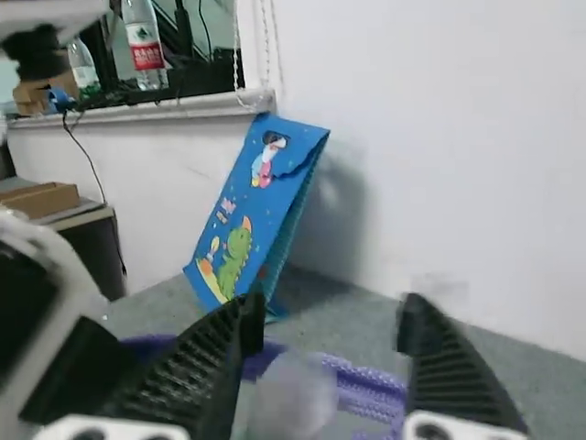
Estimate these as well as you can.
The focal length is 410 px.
The distance from the camera to point x=370, y=166 comes out to 496 mm.
The distance from the camera to point x=14, y=182 comes out to 1855 mm.
The range from the camera to point x=434, y=64 is 412 mm.
The camera sees point x=432, y=52 at a depth of 411 mm.
Looking through the camera, point x=287, y=292 is about 568 mm away.
